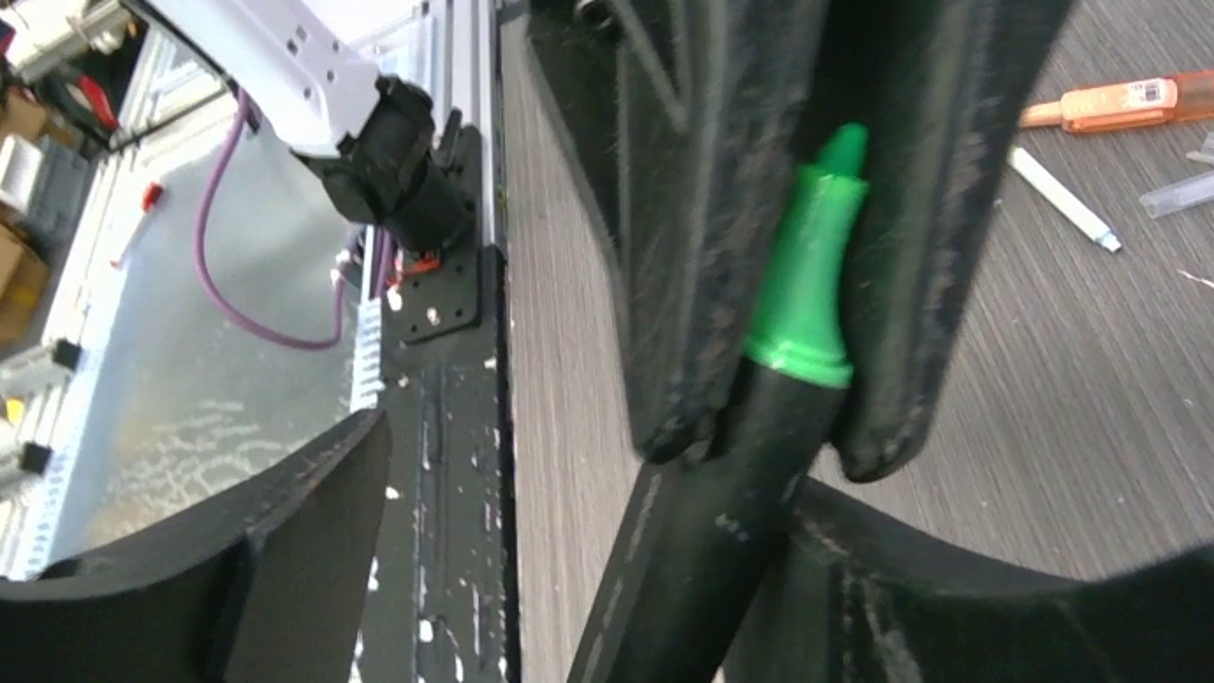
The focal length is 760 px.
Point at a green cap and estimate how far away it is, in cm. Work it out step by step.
Location: (792, 345)
Opposite edges: (798, 377), (814, 163)
Size in the image = sqrt((814 - 798)^2 + (377 - 163)^2) = 215 px
Physical size ≈ 2.4 cm
Depth = focal length * physical size / size in the image = 760 * 2.4 / 215 = 8.5 cm
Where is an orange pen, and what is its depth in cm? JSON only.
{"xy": [1186, 95], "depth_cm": 38.4}
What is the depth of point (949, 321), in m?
0.079
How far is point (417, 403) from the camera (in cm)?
54.5
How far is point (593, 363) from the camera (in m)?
0.495
